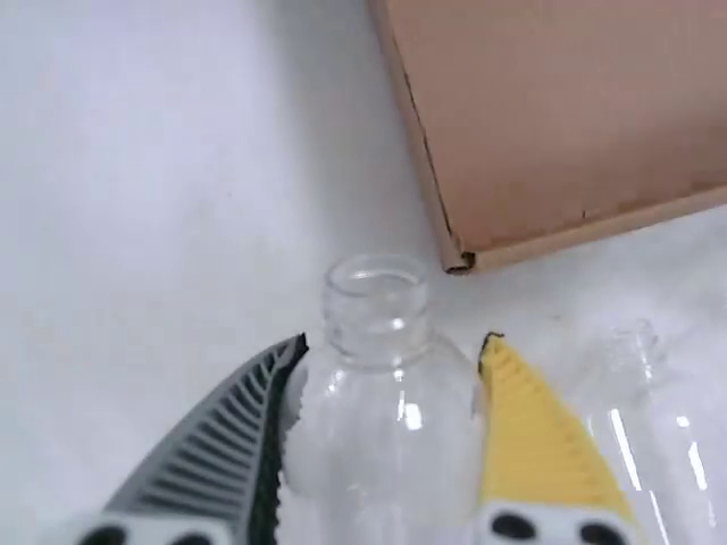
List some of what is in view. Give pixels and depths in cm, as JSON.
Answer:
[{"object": "held bottle", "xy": [382, 393], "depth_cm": 12.4}]

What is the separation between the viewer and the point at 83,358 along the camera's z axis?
0.185 meters

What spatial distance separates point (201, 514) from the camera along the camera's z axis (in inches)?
3.71

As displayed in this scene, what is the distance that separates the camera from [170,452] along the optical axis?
11.1cm

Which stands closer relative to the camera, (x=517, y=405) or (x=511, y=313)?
(x=517, y=405)

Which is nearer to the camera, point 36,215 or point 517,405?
point 517,405

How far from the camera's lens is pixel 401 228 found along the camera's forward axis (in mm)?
178

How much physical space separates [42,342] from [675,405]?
0.223 m

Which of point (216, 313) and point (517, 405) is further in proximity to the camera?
point (216, 313)

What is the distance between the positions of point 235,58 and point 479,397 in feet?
0.459

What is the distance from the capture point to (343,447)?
12.2cm

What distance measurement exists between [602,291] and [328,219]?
97 mm

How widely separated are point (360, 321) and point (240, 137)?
0.298 ft

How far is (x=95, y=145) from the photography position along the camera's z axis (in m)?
0.184

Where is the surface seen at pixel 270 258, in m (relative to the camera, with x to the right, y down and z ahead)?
(-0.033, -0.006, 0.181)

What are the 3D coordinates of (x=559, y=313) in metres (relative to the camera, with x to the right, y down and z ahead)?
(0.067, 0.013, 0.176)

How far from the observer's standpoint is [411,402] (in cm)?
12.3

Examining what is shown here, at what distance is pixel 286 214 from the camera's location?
181 mm
